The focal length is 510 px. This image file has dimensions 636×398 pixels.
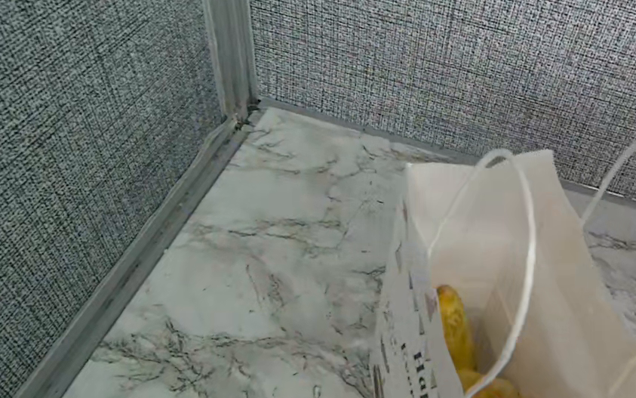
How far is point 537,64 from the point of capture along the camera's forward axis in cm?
59.8

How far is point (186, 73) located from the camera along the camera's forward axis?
2.293ft

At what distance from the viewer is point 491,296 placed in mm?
450

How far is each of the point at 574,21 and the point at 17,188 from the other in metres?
0.584

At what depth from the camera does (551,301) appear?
34.0 centimetres

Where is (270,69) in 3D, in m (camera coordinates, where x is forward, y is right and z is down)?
(0.771, -0.061, -0.178)

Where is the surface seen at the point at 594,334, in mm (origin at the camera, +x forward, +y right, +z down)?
(288, 170, 80)

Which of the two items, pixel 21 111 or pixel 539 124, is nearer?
pixel 21 111

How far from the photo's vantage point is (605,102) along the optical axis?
23.41 inches

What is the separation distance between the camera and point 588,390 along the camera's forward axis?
30.1cm

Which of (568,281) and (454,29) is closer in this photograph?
(568,281)

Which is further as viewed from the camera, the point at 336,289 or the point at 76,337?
the point at 76,337

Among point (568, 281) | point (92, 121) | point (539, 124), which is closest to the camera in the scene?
point (568, 281)

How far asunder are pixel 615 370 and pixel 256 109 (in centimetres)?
62.7

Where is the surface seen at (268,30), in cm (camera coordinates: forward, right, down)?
(72.4, -6.1, -21.9)

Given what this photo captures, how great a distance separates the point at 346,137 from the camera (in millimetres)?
725

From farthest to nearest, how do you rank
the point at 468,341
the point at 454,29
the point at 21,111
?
1. the point at 454,29
2. the point at 21,111
3. the point at 468,341

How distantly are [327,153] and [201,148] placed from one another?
187 millimetres

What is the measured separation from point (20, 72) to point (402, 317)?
14.44 inches

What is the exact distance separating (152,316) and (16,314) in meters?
0.110

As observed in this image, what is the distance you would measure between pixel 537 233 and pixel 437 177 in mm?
93

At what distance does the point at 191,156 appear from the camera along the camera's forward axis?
0.764 meters

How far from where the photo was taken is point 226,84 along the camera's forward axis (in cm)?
78.0
